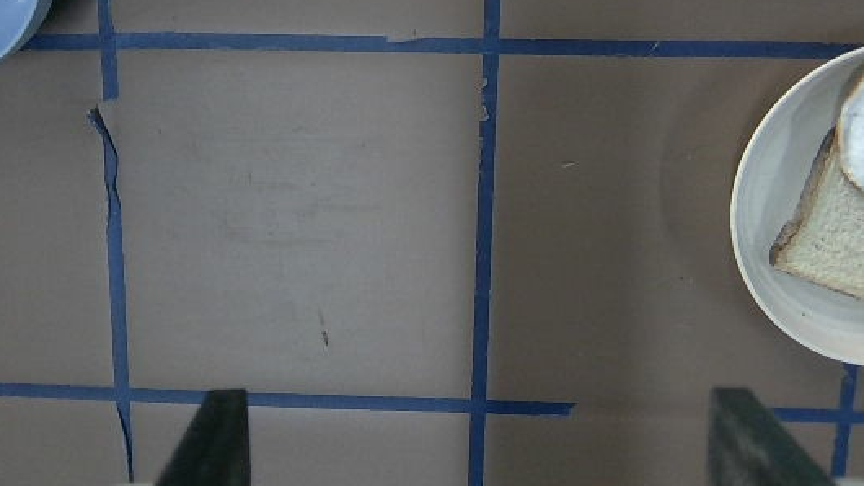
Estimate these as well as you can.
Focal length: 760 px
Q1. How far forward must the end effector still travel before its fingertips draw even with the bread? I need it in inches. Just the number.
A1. 11.8

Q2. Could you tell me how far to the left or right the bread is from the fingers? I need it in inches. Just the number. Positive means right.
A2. 9.8

